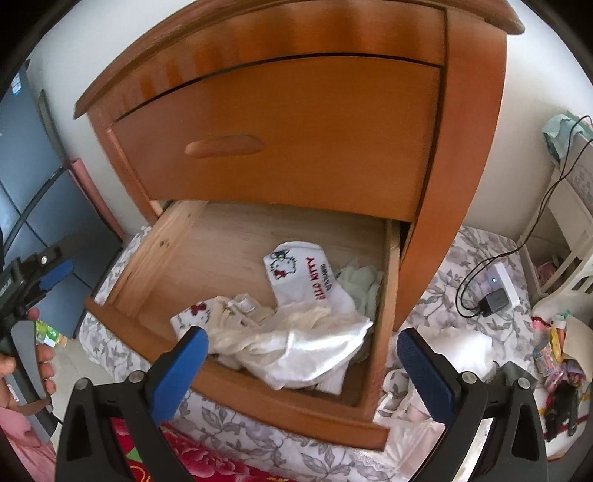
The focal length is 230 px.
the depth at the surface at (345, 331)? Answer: 17.4 centimeters.
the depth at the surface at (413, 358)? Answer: 8.8 centimeters.
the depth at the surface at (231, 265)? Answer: 32.3 centimeters.
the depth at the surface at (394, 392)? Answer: 32.3 centimeters.
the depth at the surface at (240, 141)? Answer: 18.2 centimeters.
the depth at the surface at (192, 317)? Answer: 24.8 centimeters.
